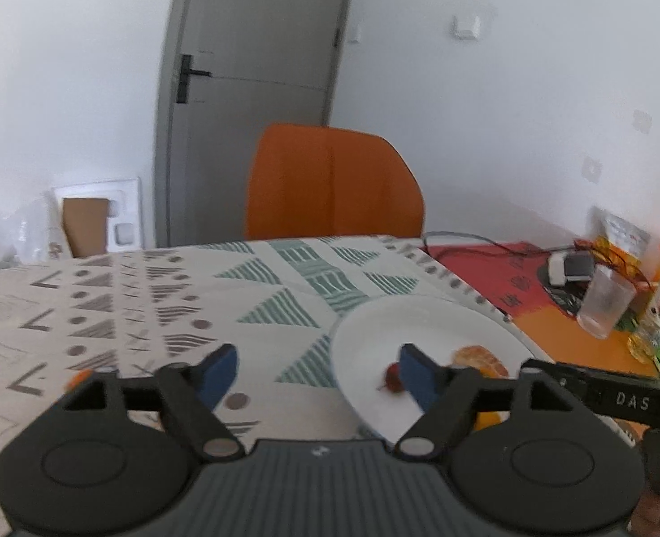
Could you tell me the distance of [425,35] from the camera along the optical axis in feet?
3.291

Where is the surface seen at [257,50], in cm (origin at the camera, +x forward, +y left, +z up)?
(130.9, 33.7, 103.0)

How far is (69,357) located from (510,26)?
122.8 centimetres

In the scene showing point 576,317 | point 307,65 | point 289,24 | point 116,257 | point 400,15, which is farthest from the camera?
point 307,65

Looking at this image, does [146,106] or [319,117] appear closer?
[146,106]

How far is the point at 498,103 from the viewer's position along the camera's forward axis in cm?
82.6

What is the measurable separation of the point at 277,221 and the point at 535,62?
0.848 meters

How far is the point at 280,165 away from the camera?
0.676 m

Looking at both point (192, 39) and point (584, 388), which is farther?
point (192, 39)

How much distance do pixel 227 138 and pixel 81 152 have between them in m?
0.714

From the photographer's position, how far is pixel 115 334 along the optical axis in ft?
0.838

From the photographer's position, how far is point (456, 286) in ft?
1.434

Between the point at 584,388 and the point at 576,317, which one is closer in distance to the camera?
the point at 584,388

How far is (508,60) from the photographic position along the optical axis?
752 millimetres

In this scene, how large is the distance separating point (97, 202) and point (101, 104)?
17.80 inches

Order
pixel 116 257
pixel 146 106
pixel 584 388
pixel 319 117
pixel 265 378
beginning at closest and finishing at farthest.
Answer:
1. pixel 584 388
2. pixel 265 378
3. pixel 116 257
4. pixel 146 106
5. pixel 319 117

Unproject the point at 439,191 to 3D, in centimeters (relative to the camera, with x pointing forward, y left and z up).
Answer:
(109.6, -38.1, 26.5)

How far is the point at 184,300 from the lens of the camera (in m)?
0.321

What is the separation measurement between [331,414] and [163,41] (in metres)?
1.573

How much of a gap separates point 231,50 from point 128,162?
0.700 metres

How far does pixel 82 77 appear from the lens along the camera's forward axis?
973 millimetres

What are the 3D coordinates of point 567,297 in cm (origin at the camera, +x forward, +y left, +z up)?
(52.6, -46.0, -5.4)

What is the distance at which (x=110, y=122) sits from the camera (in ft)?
3.771
